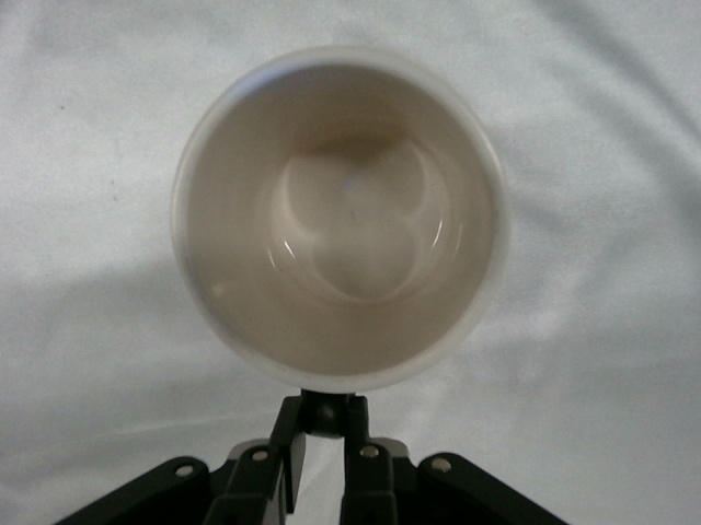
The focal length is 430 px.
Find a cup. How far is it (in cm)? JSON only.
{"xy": [342, 213], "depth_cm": 18.4}
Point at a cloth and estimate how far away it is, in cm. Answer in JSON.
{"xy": [567, 396], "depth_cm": 22.9}
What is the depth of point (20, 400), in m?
0.252
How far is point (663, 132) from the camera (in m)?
0.210
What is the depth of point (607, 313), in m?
0.222
